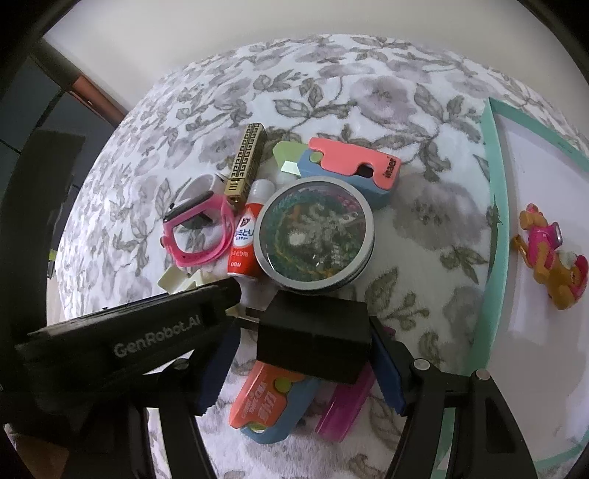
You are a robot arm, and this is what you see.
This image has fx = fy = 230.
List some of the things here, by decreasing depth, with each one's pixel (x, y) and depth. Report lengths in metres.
- gold patterned lighter: [247, 160], 0.169 m
- red glue tube: [242, 262], 0.144 m
- pink wristwatch: [181, 214], 0.140 m
- purple plastic stick: [347, 401], 0.115 m

